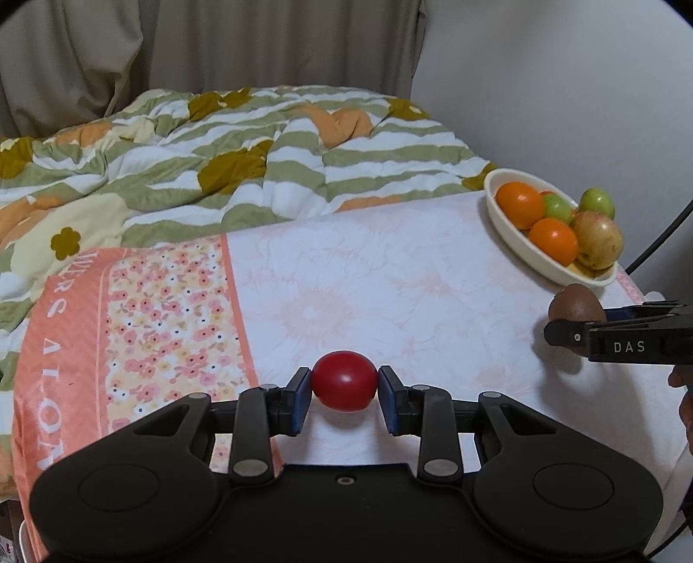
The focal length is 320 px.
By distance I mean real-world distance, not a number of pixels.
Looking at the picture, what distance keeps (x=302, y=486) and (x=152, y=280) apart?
0.231 metres

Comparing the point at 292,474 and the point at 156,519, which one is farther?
the point at 292,474

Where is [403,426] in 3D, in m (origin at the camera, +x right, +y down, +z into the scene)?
(0.020, 0.044, 0.106)

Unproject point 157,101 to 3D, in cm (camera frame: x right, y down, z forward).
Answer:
(-63.4, -67.1, 79.0)

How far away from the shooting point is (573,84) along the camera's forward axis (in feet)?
1.896

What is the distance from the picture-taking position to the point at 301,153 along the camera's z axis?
2.066 ft

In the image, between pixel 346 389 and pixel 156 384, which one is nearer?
pixel 346 389

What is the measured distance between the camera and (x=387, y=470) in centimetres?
6.3

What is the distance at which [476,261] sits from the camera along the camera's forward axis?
29.4 cm

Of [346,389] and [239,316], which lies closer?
[346,389]

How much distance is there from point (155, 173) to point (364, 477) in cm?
74.6

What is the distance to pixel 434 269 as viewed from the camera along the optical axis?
0.279 m

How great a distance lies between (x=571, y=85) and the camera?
586mm

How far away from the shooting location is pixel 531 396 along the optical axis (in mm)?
215

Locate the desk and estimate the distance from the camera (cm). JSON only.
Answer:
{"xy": [390, 281], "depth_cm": 26.2}

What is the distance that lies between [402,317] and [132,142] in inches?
32.32

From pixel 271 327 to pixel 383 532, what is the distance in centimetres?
18.7

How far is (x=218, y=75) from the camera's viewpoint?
0.980 m

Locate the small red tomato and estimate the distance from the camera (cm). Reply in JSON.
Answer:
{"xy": [345, 380], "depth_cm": 14.3}
